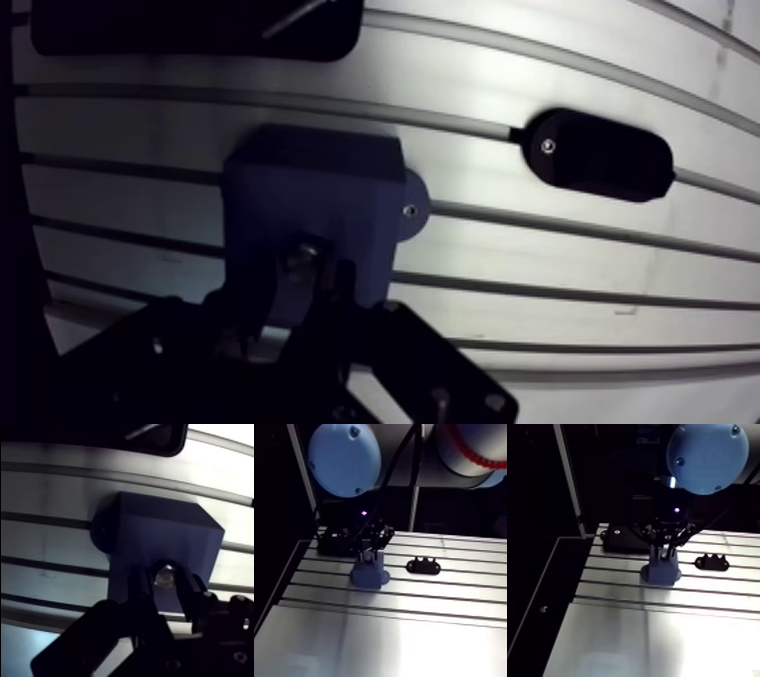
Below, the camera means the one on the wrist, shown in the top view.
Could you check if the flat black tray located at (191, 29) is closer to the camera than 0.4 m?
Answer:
Yep.
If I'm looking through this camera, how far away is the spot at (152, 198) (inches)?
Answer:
Approx. 9.8 in.
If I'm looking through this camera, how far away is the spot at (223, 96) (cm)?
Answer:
Approx. 22.7 cm.
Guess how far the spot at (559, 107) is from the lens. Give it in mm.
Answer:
Approx. 222 mm.
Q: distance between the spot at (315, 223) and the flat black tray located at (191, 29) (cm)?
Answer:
Approx. 12.2 cm.
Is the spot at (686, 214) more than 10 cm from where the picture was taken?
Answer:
Yep.
